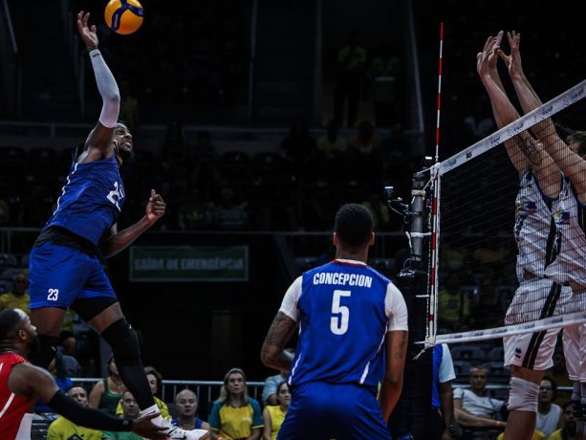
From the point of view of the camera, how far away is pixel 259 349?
66.0 feet

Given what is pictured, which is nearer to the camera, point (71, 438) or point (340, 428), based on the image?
point (340, 428)

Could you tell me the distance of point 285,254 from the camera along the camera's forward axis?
1803 centimetres

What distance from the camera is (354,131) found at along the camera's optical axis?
2362 cm

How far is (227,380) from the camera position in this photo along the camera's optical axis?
1314 cm

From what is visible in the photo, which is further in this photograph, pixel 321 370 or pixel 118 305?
pixel 118 305

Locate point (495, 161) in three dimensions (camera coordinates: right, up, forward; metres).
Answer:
(2.98, 0.86, 15.81)

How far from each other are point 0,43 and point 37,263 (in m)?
18.4

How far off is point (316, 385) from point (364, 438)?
15.8 inches

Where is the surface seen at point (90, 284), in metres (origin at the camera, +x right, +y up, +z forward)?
(-1.51, -0.48, 8.00)

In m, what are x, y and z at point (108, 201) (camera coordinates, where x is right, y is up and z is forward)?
(-1.39, 0.14, 8.09)

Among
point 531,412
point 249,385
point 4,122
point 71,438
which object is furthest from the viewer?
point 4,122

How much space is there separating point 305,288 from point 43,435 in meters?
7.34

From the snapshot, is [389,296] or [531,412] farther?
[531,412]

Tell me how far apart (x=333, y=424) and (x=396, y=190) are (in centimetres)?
1515

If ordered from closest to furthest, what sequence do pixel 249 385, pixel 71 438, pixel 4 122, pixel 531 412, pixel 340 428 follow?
pixel 340 428 < pixel 531 412 < pixel 71 438 < pixel 249 385 < pixel 4 122

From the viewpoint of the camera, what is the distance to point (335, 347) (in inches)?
243

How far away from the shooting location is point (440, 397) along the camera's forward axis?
1159 centimetres

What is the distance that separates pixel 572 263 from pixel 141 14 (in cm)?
404

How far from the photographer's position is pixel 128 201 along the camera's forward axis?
19.4m

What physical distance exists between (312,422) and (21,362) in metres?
1.93

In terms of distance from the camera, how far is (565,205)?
24.3 ft

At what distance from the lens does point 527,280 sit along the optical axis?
7634mm
